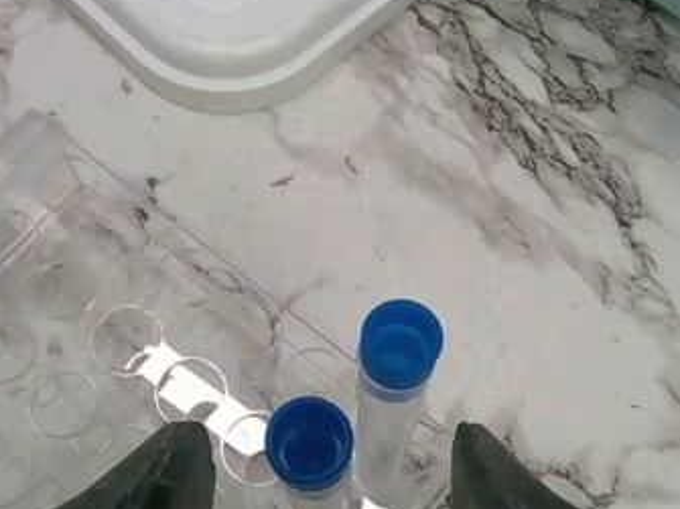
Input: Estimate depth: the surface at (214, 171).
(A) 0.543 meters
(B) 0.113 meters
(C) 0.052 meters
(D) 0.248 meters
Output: D
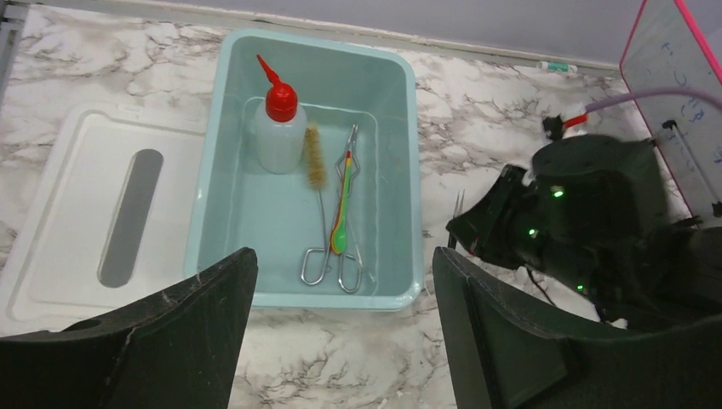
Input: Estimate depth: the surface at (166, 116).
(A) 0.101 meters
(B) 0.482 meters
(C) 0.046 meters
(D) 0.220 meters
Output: B
